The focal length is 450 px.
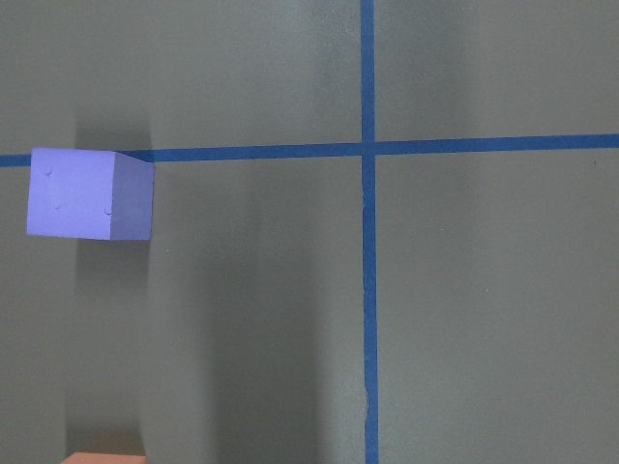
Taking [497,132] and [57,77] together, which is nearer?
[497,132]

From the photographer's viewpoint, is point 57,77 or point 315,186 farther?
point 57,77

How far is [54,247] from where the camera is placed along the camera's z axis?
36.9 cm

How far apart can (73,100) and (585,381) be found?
0.458 metres

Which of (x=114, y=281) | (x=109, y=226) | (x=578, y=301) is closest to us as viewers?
(x=109, y=226)

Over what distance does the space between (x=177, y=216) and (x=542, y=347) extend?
297mm

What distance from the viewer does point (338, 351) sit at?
1.131 ft

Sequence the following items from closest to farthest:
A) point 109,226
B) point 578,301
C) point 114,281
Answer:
1. point 109,226
2. point 578,301
3. point 114,281

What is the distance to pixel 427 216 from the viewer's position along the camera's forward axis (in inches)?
13.41

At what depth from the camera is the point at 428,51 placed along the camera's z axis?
1.126ft

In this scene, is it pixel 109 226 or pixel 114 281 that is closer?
pixel 109 226

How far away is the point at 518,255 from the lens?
33.4 cm

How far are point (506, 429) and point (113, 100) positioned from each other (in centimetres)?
40.2

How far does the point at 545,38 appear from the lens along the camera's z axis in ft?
1.100

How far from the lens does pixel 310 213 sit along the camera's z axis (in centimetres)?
34.9

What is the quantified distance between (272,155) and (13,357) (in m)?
0.273

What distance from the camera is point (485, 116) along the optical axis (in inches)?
13.31

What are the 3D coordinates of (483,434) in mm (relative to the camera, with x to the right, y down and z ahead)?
(130, 153, 333)

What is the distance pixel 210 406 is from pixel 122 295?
0.114m

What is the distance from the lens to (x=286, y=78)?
35.3cm

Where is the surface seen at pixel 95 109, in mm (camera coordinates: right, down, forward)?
(-177, -100, 368)

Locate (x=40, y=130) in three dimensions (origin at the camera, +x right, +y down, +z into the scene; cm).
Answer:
(-22.6, -8.3, 37.2)

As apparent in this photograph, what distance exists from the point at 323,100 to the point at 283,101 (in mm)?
31
